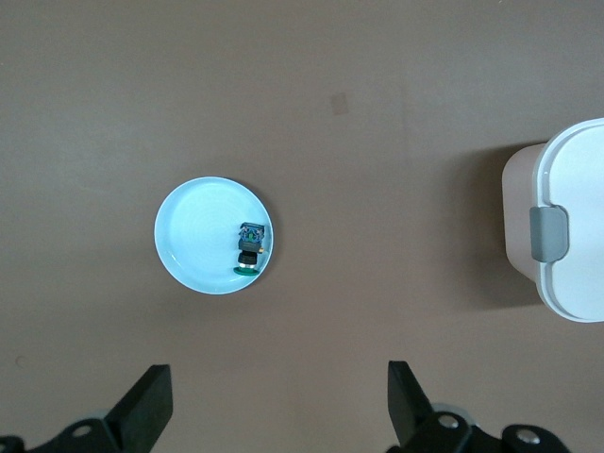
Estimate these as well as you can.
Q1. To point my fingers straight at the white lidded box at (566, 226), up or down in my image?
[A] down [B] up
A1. [B] up

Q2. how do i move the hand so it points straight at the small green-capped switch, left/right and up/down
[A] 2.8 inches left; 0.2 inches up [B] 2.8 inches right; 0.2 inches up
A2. [A] 2.8 inches left; 0.2 inches up

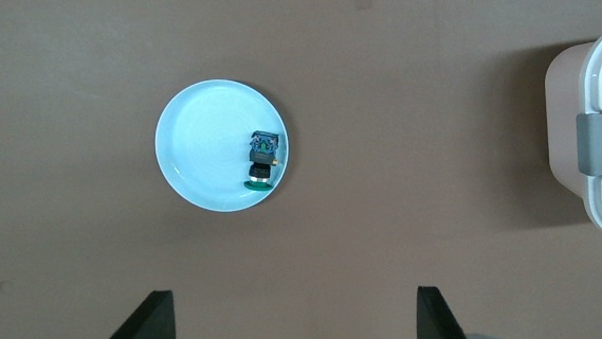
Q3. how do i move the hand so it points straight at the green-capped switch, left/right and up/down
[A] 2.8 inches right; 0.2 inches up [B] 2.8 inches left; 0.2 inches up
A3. [B] 2.8 inches left; 0.2 inches up

